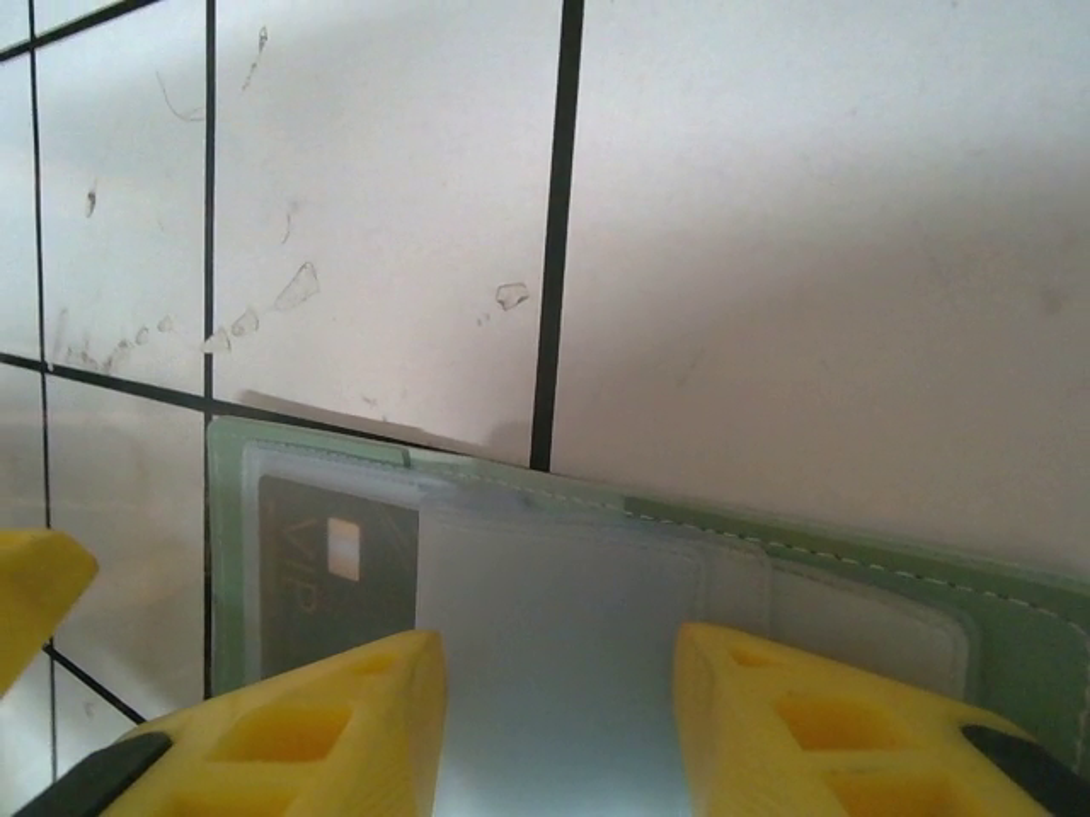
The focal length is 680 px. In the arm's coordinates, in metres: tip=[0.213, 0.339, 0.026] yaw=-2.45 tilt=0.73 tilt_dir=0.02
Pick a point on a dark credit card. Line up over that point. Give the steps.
Dark credit card: at (338, 552)
Going straight down, the gripper lands at: (591, 645)
Offset right in the picture ≈ -0.053 m
Offset up in the picture ≈ 0.008 m
Picture right, in the arm's axes = (cos(yaw), sin(yaw)) = (cos(-2.45), sin(-2.45)) = (-0.770, -0.638)
Picture up, in the arm's axes = (-sin(yaw), cos(yaw)) = (0.638, -0.770)
Move = offset right × picture right + offset up × picture up = -0.053 × (-0.770, -0.638) + 0.008 × (0.638, -0.770) = (0.046, 0.028) m
Goal = tip + move = (0.213, 0.339) + (0.046, 0.028) = (0.259, 0.367) m
Distance to move = √(0.046² + 0.028²) = 0.054 m
Lined up before moving (within 0.02 m)? 0.054 ≥ 0.02, so no
